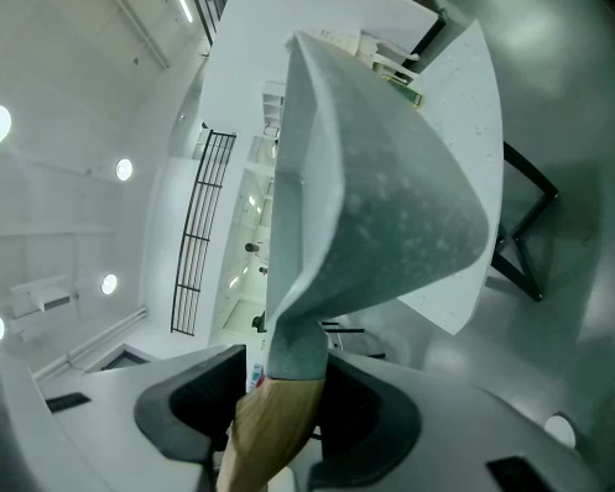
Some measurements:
Say the depth of the surface at (181, 126). In m, please.
=> 3.87 m
Is the surface at (152, 161) or is the surface at (172, 288) the farther one from the camera?
=> The surface at (172, 288)
Where along the depth axis is the surface at (120, 144), counting from the camera (m)?
=> 2.98 m
how far away is the surface at (243, 168) from the camera in this shot
In m, please.
=> 4.23 m
How far away does the surface at (244, 126) sit from the point where this was shot (m)?
=> 3.58 m
What distance is the surface at (131, 132) from the camera at (m)?
=> 3.08 m
